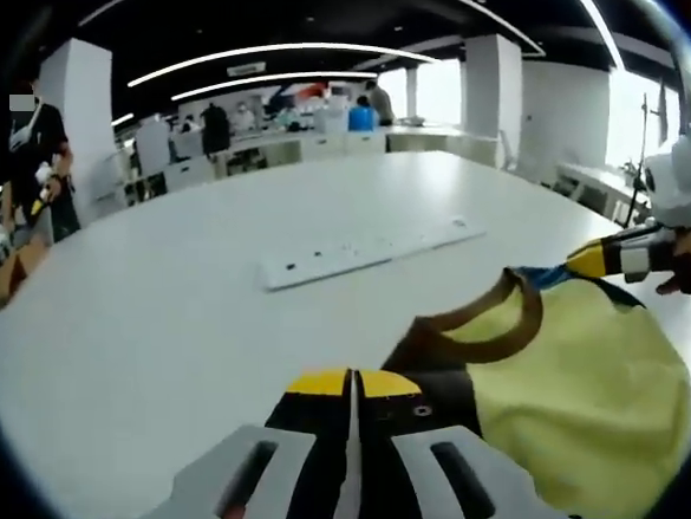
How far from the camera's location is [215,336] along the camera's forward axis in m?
0.179

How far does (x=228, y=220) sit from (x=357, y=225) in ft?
0.716

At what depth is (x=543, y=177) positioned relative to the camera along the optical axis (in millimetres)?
2496

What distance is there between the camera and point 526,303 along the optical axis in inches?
6.78

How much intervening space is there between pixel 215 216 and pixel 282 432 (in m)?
0.429

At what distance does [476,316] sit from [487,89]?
4.158m

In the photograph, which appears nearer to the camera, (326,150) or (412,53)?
(326,150)

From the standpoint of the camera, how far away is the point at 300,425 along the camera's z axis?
0.065 metres

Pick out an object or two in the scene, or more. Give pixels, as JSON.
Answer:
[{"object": "garment", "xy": [578, 397]}]

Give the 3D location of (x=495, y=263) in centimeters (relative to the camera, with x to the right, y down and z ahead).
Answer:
(16.6, 0.3, 24.3)

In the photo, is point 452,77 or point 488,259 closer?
point 488,259

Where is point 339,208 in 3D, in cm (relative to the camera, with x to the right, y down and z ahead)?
(-0.9, -8.0, 38.9)

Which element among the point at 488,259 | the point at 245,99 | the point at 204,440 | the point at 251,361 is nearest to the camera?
the point at 204,440

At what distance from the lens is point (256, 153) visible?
13.895 ft

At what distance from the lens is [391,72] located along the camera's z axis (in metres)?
4.879

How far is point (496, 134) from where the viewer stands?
2.896 meters

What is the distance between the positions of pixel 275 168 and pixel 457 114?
4.734 meters

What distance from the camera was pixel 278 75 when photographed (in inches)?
180.19
